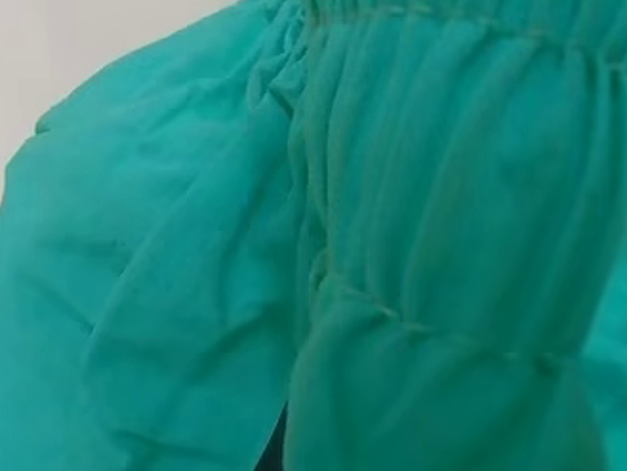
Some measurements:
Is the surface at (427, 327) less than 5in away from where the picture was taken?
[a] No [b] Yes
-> b
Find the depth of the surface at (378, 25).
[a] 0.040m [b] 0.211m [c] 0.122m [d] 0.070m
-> d
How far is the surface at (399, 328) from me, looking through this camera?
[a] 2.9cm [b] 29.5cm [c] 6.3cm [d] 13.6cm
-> c
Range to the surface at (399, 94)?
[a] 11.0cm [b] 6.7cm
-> b
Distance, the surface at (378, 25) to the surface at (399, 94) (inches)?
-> 0.3in
